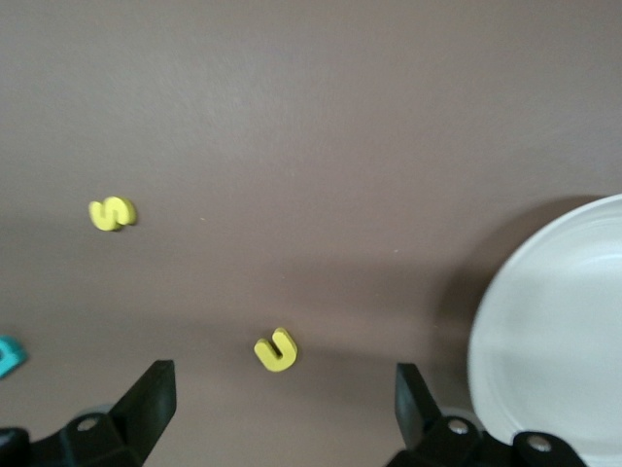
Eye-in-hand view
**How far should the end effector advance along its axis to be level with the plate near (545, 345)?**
0.072 metres

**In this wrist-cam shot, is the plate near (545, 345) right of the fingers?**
Yes

